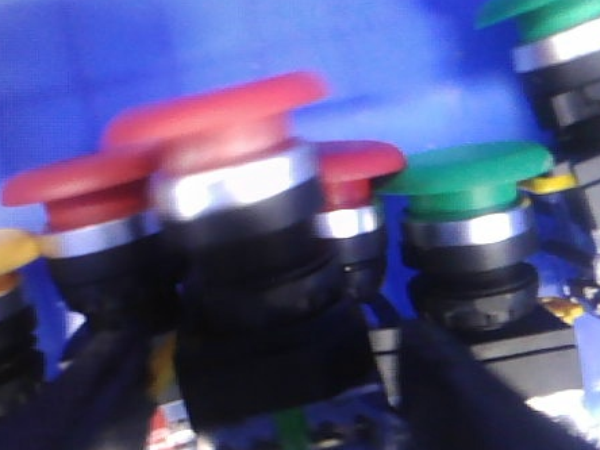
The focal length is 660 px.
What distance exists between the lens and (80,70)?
0.155m

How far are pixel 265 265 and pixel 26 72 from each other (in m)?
0.085

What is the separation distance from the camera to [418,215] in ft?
0.470

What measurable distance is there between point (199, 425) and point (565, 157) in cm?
9.4

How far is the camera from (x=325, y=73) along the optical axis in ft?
0.534

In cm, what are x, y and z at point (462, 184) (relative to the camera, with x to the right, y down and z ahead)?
(3.3, -0.8, 13.5)

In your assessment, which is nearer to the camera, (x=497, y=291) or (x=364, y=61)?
(x=497, y=291)

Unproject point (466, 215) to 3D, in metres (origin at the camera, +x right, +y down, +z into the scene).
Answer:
(0.034, -0.002, 0.139)

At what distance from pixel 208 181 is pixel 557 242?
0.095 meters

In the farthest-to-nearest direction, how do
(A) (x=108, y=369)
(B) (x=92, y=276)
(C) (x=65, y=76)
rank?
(C) (x=65, y=76) > (B) (x=92, y=276) > (A) (x=108, y=369)

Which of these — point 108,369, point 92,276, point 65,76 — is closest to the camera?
point 108,369

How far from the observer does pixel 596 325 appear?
0.176m

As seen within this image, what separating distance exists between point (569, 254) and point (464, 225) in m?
0.034

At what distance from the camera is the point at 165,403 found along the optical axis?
0.130 metres

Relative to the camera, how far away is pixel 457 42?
0.165 meters

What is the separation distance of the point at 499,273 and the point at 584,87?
43 mm

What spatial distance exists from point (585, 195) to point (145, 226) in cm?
9.2

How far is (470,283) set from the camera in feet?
0.470

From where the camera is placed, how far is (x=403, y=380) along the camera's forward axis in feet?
0.355

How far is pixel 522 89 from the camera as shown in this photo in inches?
6.60

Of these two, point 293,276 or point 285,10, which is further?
point 285,10

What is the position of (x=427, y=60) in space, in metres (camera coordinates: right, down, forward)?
(0.031, -0.041, 0.165)

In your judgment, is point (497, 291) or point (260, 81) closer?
point (260, 81)
